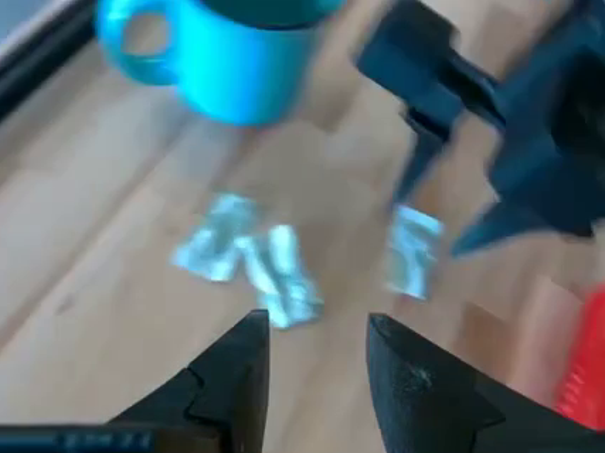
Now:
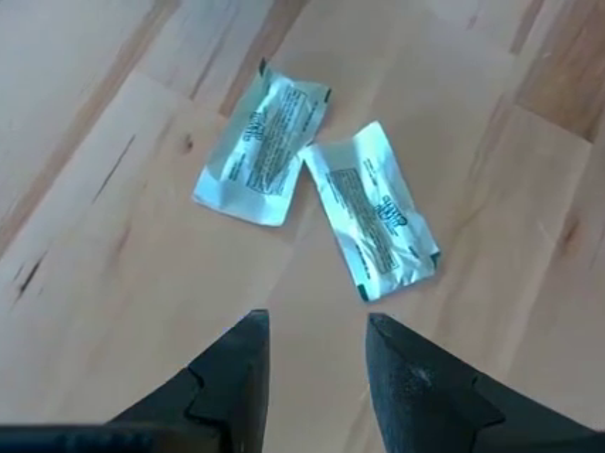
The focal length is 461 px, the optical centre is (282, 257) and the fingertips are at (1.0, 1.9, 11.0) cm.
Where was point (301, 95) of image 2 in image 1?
[242, 206]
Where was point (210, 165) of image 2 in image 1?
[184, 243]
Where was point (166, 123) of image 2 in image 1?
[157, 217]
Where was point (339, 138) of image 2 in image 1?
[262, 232]
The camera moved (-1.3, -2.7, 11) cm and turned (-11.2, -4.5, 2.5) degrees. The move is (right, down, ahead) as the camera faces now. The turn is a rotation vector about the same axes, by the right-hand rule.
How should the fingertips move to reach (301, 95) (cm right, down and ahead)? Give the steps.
In image 1: (242, 206)
Lens distortion: small
Without the rotation = (242, 206) rotated by (11.2, 4.5, -2.5) degrees = (273, 113)
Disparity in x = 273 - 301 = -28 px
Pixels from centre = 273 - 282 = -9 px
Depth = (focal length · move right - pixels from centre · move ahead) / disparity = (461 · (-1.3) - (-9) · 11) / (-28) = (-599.3 - (-99)) / (-28) = -500.3 / (-28) = 17.9 cm
Right of the camera = (x - centre x) · depth / focal length = (301 - 282) · 17.9 / 461 = 0.7 cm
Down from the camera = (y - centre y) · depth / focal length = (95 - 257) · 17.9 / 461 = -6.3 cm
Offset = (right, down, depth) - fingertips = (0.7, -6.3, 17.9) - (1.0, 1.9, 11.0) = (-0.3, -8.2, 6.9) cm
If I closed now, would that point be between the fingertips? no
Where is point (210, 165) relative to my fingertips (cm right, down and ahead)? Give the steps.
In image 1: (184, 243)
Lens distortion: small
Without the rotation = (184, 243) rotated by (11.2, 4.5, -2.5) degrees = (217, 156)
Disparity in y = 156 - 165 = -9 px, too small to triangulate
Estimated depth ≈ 17.2 cm
Right of the camera = (x - centre x) · depth / focal length = (210 - 282) · 17.2 / 461 = -2.7 cm
Down from the camera = (y - centre y) · depth / focal length = (165 - 257) · 17.2 / 461 = -3.4 cm
Offset = (right, down, depth) - fingertips = (-2.7, -3.4, 17.2) - (1.0, 1.9, 11.0) = (-3.7, -5.3, 6.2) cm
If I closed now, would that point be between the fingertips? no
